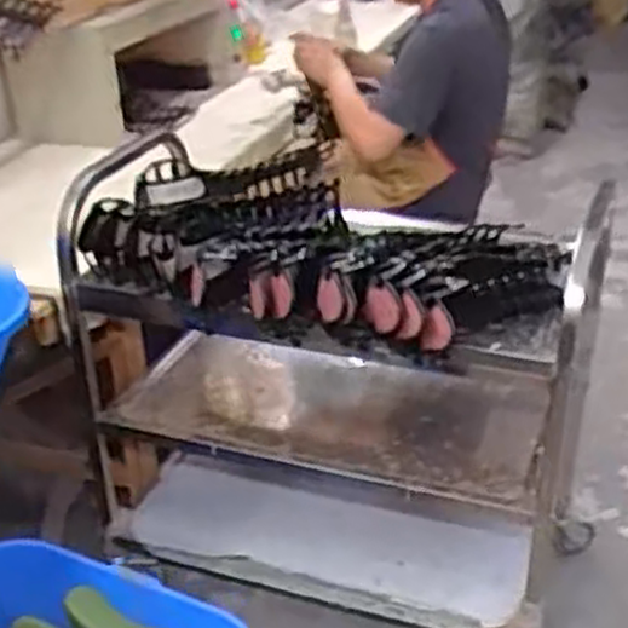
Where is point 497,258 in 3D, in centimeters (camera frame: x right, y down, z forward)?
(28.1, -8.5, 148.0)

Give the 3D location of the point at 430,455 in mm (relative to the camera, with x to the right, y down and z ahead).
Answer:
(209, 254, 1722)

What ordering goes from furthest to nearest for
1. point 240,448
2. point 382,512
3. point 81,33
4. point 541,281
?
point 81,33 > point 382,512 > point 240,448 > point 541,281

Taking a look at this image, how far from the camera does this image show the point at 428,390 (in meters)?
2.175

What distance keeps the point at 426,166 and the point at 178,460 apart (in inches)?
34.08

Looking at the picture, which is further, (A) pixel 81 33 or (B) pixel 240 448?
(A) pixel 81 33

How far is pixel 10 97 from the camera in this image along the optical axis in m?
2.614

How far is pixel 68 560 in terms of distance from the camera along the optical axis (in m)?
1.441

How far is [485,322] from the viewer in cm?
147.5

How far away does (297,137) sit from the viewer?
2466mm

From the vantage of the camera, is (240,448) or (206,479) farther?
(206,479)

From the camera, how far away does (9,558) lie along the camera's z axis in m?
1.441

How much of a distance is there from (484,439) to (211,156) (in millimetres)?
1325

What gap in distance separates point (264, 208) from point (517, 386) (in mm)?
558

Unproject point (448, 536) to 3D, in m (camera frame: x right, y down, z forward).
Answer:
(0.254, 0.420, 1.800)

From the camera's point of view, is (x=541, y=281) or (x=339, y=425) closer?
(x=541, y=281)

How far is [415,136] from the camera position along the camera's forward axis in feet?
7.130

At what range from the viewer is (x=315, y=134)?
2458 millimetres

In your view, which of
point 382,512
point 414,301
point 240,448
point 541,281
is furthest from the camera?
point 382,512

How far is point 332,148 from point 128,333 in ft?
2.601

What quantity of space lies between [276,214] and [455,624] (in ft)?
2.533

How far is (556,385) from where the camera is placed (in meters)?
1.401

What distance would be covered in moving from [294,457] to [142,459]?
0.493 meters
